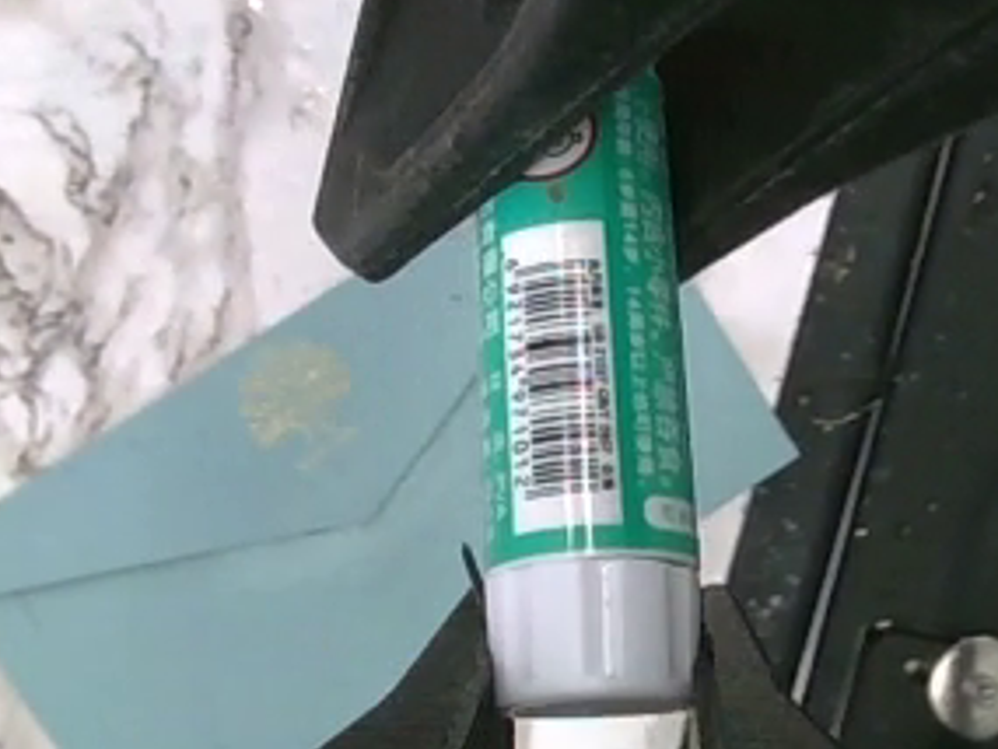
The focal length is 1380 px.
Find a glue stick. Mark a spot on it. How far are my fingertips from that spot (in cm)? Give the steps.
Where the fingertips would meet: at (607, 618), depth ~ 14.9 cm
Glue stick: at (593, 498), depth ~ 11.6 cm
Forward = object depth - fingertip depth = 11.6 - 14.9 = -3.3 cm
Right of the fingertips ~ 0.0 cm
Down from the fingertips ~ -1.4 cm
Distance = sqrt(forward**2 + right**2 + down**2) = sqrt((-3.3)**2 + 0.0**2 + (-1.4)**2) = 3.6 cm
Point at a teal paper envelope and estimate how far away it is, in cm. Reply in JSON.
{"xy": [225, 575], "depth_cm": 38.3}
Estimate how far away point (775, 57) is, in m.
0.124
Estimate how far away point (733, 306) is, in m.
0.390
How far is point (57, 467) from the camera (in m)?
0.378
